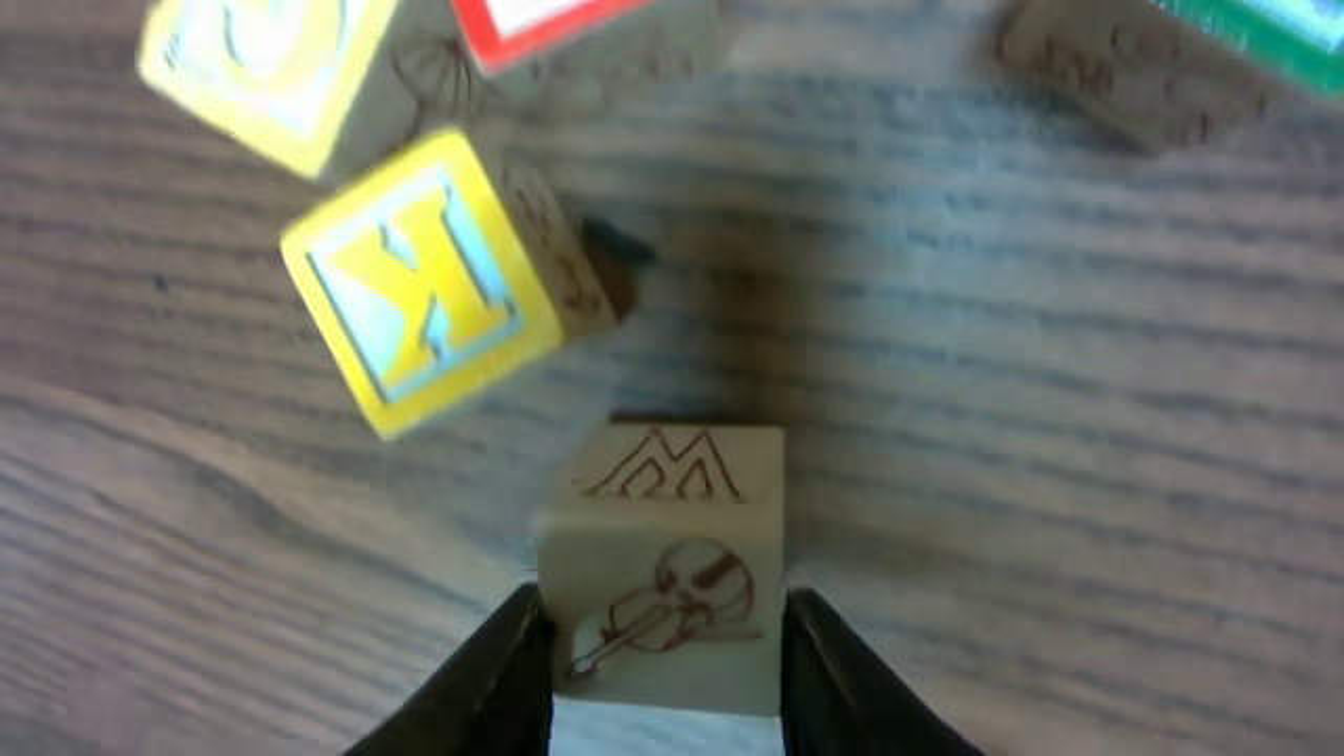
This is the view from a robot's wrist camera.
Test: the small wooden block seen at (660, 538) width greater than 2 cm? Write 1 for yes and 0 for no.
1
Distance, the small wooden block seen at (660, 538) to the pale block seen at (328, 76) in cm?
Close to 7.0 cm.
